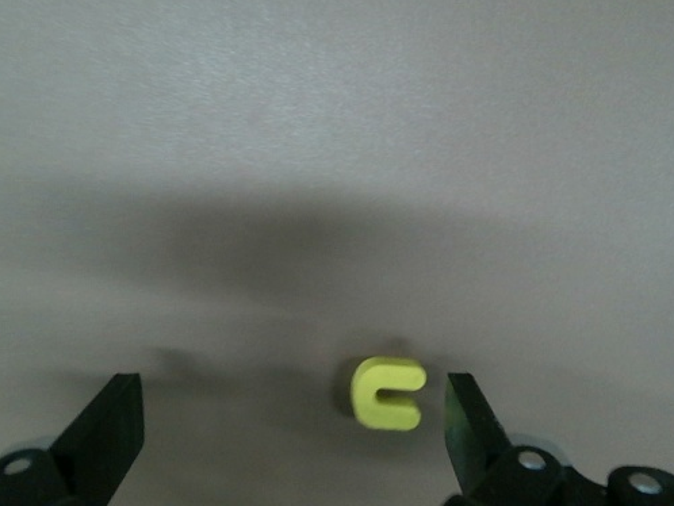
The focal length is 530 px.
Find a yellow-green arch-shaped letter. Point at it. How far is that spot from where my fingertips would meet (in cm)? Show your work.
Where the fingertips would meet: pixel (294, 385), depth: about 16.4 cm
Yellow-green arch-shaped letter: pixel (367, 395), depth: about 18.1 cm
Ahead = object depth - fingertip depth = 18.1 - 16.4 = 1.7 cm
Right of the fingertips: about 2.4 cm
Down from the fingertips: about 1.0 cm
Straight-line distance = sqrt(ahead^2 + right^2 + down^2) = sqrt(1.7^2 + 2.4^2 + 1.0^2) = 3.1 cm
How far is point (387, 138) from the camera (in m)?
0.183
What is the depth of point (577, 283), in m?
0.193
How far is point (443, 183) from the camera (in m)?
0.186
